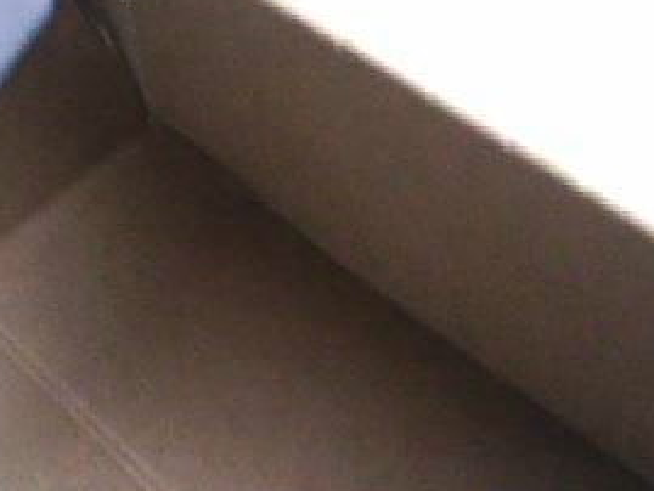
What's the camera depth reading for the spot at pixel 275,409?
36 centimeters
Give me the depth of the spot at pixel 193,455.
35 centimeters
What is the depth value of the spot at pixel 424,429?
35 centimeters
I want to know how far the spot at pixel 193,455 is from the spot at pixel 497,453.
9 centimeters
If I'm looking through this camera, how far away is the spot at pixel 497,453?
34 centimeters
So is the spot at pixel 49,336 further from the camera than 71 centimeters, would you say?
no
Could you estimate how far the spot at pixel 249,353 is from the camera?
37 centimeters
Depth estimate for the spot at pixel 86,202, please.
41 centimeters
